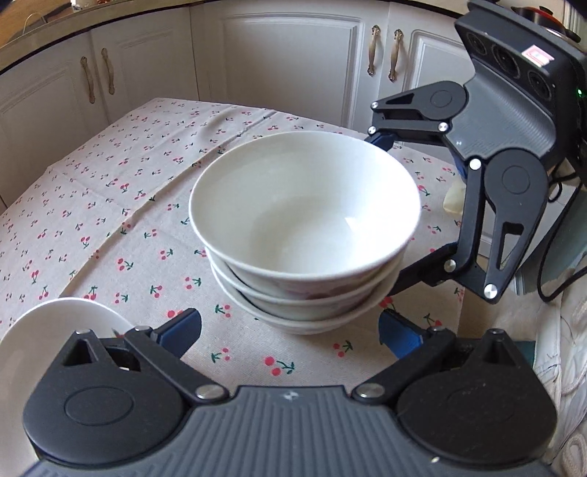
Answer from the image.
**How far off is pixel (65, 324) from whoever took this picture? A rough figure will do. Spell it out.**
five inches

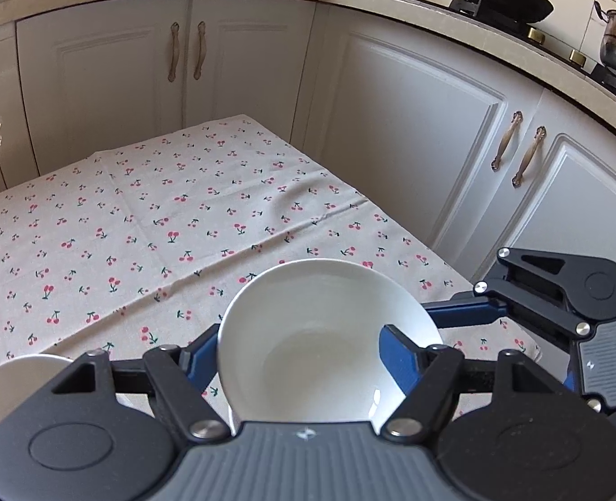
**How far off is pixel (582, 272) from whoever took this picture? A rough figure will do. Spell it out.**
five inches

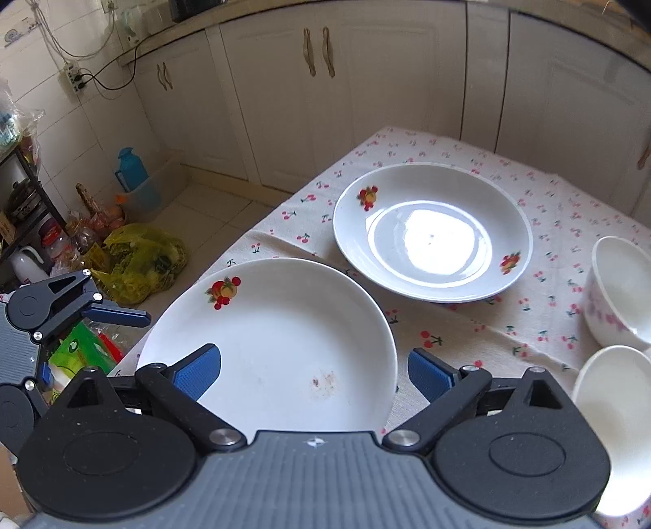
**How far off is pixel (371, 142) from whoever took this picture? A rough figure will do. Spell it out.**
sixteen inches

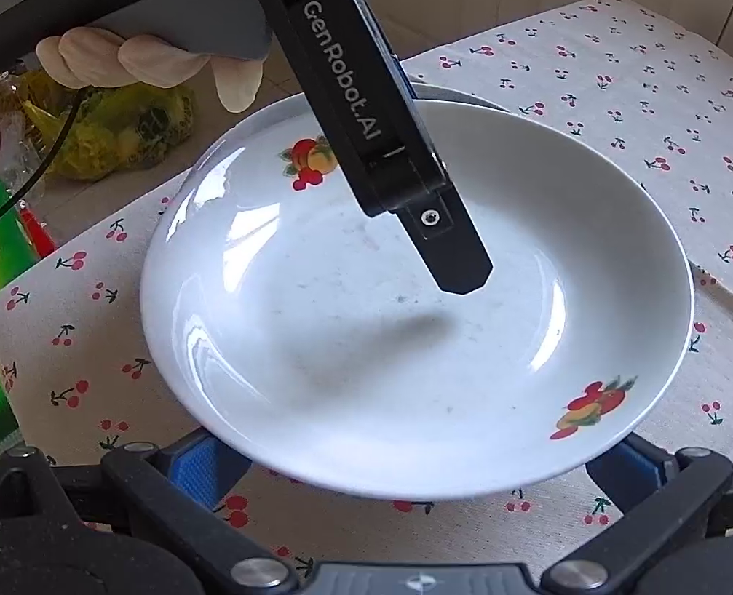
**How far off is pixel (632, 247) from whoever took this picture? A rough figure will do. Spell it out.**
six inches

